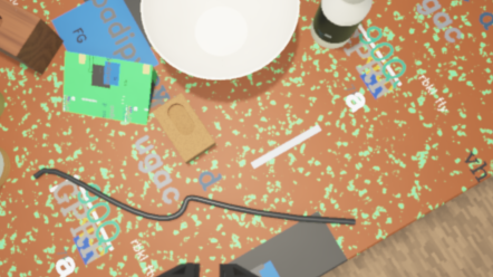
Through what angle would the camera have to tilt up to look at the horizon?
Approx. 81 deg
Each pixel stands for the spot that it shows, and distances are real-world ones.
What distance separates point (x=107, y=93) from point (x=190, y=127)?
Approx. 10.2 cm
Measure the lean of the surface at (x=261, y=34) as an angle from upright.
Approx. 38 deg
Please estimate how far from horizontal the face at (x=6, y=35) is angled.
Approx. 0 deg
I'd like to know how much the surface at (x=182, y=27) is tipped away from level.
Approx. 51 deg
